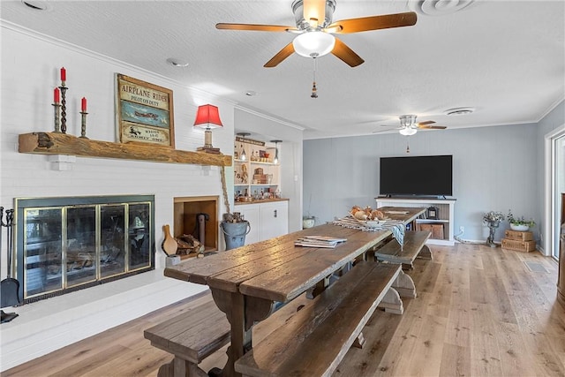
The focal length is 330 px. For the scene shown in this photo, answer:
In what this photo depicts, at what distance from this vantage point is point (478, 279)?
13.3 ft

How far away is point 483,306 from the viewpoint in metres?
3.16

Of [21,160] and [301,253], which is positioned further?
[21,160]

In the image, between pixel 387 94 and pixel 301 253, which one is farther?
pixel 387 94

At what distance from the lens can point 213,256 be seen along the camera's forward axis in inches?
71.8

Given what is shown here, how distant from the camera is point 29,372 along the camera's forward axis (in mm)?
2100

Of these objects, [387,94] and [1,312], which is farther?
[387,94]

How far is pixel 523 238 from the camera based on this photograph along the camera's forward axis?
5.60 metres

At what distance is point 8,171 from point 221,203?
228 cm

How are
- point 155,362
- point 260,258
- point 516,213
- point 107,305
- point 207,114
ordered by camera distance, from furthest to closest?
point 516,213, point 207,114, point 107,305, point 155,362, point 260,258

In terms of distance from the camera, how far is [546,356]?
2.26m

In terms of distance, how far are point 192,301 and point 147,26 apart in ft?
8.23

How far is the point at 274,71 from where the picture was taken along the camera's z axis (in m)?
3.29

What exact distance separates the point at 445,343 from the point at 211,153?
9.79 feet

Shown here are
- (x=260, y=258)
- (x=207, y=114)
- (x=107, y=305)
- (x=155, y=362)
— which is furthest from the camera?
(x=207, y=114)

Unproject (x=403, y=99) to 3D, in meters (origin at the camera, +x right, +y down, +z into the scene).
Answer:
(1.57, -1.16, 4.32)

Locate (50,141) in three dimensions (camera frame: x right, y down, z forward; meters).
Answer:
(-1.67, -0.34, 2.39)

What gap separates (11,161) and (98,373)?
161 cm

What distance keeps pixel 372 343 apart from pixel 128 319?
6.66 feet

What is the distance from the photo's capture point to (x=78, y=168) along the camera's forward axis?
109 inches

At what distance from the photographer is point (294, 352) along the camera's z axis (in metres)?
1.49

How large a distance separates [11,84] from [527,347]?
4.20 m

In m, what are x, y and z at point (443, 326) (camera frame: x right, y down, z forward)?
(1.34, 1.14, 2.75)
